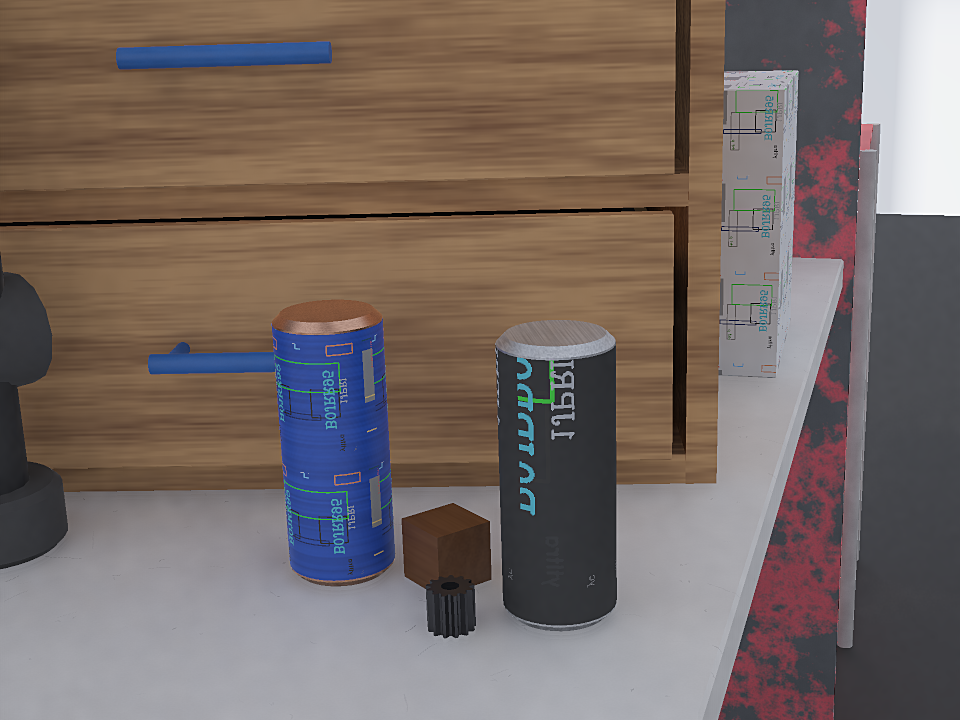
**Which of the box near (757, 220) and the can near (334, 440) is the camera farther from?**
The box

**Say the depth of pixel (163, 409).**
~77.0 cm

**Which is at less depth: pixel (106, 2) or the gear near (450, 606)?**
The gear near (450, 606)

